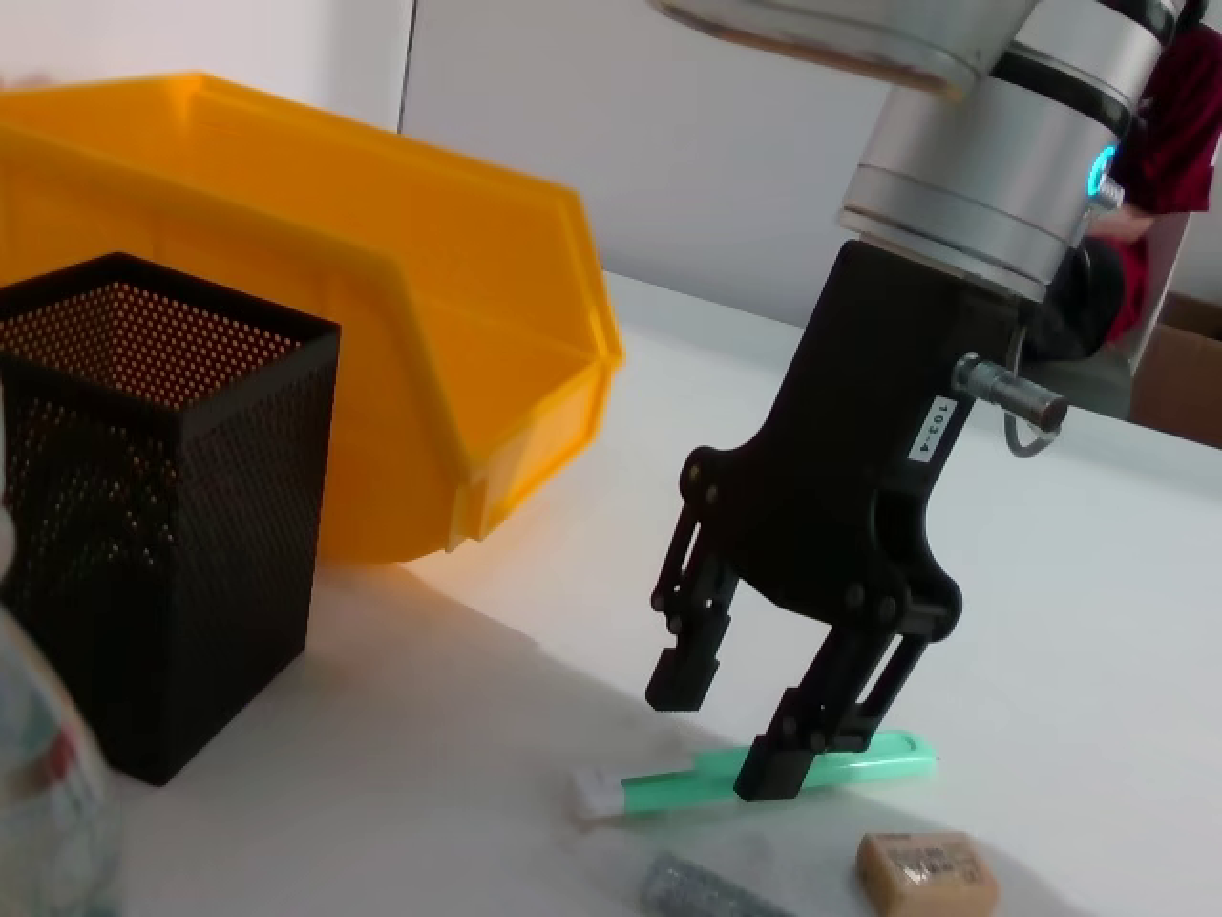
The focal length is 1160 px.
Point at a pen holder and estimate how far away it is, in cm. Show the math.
Position in the image: (205, 593)
Opposite edges: (168, 272), (168, 778)
Apparent size = 778 - 272 = 506 px
Real size ≈ 13.8 cm
Depth = focal length * real size / apparent size = 1160 * 13.8 / 506 = 31.6 cm
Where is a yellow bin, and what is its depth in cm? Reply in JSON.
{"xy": [455, 272], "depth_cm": 48.4}
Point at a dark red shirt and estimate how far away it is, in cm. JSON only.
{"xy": [1165, 161], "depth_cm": 206.4}
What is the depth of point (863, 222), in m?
0.283
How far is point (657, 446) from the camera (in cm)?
55.8
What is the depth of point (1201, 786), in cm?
40.2
